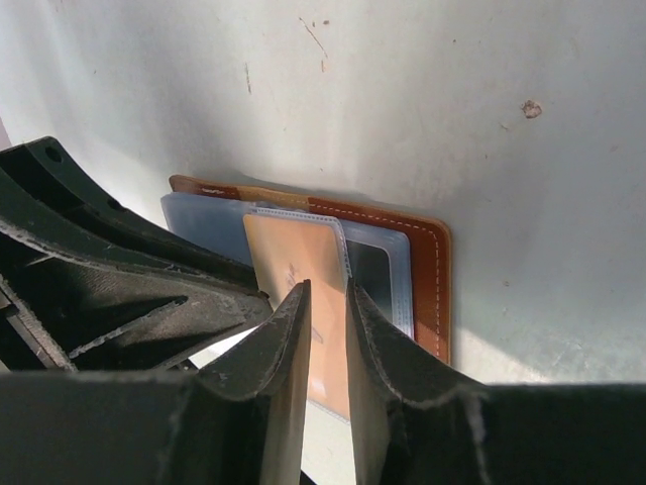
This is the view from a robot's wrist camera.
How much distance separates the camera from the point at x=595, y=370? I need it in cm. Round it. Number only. 11
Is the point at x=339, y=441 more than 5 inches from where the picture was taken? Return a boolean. true
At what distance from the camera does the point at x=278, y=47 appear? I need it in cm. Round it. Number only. 15
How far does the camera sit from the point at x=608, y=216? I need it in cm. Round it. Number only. 9
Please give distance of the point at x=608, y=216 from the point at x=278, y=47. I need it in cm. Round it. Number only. 11
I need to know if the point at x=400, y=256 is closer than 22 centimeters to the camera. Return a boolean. true
